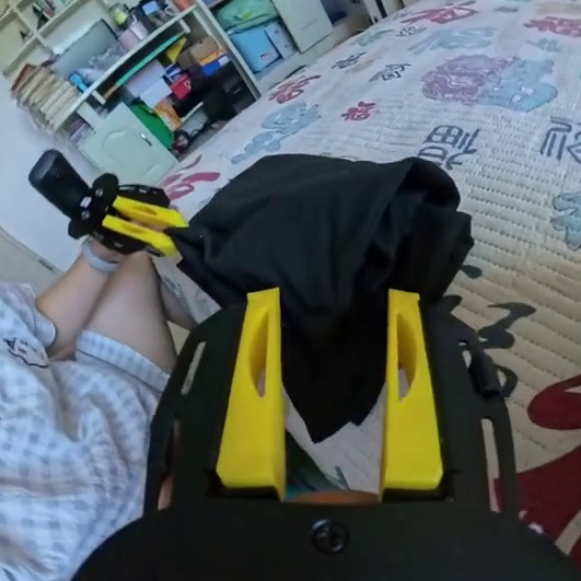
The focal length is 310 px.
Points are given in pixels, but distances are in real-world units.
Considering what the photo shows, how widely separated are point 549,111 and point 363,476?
37.1 centimetres

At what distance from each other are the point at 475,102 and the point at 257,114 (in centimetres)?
42.1

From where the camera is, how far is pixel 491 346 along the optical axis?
0.152 meters

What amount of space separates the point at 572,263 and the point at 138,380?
554 millimetres

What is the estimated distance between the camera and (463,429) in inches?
2.41

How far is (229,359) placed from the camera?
0.088m

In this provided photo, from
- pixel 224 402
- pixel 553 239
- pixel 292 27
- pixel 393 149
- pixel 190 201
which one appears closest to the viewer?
pixel 224 402

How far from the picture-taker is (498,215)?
0.625ft

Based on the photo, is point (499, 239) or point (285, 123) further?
point (285, 123)

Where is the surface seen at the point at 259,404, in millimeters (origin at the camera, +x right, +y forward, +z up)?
(-8, 74, -28)

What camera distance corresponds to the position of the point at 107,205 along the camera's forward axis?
0.299m

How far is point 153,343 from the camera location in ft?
1.742

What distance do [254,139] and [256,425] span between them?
0.515 m

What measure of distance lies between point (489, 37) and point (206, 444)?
0.620 m

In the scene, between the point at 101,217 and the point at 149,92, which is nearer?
the point at 101,217

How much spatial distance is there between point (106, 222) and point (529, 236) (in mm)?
384

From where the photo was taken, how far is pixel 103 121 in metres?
1.524

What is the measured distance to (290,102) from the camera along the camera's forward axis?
1.712 feet

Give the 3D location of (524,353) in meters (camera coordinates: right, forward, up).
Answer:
(0.132, 0.139, -0.036)

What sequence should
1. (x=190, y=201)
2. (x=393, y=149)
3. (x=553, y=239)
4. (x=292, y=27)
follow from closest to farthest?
(x=553, y=239), (x=393, y=149), (x=190, y=201), (x=292, y=27)

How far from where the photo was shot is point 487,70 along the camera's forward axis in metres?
0.283

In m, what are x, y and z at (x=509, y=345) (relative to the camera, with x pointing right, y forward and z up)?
(0.126, 0.147, -0.032)

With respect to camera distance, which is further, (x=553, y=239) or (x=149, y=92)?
(x=149, y=92)
